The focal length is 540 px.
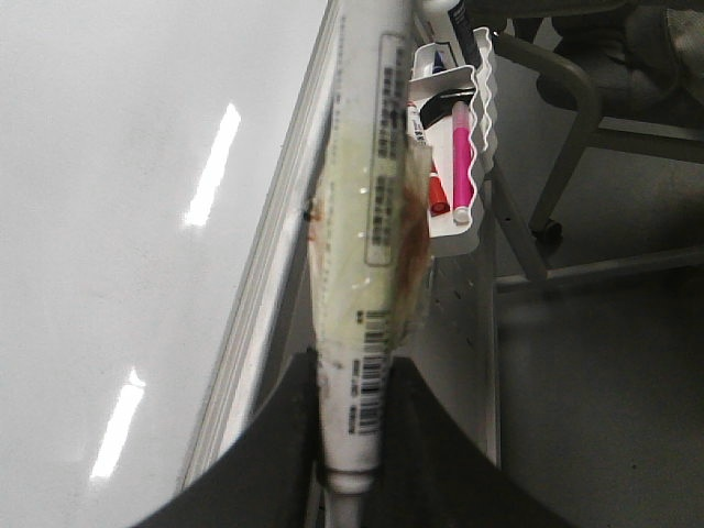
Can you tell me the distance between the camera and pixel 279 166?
10.97 inches

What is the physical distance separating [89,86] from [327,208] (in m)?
0.203

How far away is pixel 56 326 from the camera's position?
0.198m

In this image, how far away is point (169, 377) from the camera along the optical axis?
0.675 ft

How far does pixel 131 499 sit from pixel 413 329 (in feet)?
0.413

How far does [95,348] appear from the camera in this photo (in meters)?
0.200

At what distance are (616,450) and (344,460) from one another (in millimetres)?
918

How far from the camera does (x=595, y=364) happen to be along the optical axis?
95.4 cm

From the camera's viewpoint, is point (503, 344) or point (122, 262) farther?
point (503, 344)

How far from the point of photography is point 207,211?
24.8 centimetres

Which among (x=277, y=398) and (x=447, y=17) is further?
(x=447, y=17)

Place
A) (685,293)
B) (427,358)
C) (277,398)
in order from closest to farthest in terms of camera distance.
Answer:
(277,398)
(427,358)
(685,293)

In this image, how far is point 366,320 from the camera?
10.2cm

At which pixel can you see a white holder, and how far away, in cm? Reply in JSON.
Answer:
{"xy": [441, 152], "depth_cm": 47.4}

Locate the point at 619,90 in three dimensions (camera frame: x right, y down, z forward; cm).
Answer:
(38.5, -21.8, 78.8)

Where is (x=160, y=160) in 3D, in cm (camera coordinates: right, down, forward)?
(-8.9, -3.8, 25.1)

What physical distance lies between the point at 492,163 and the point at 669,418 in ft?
2.062

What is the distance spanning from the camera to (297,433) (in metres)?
0.081
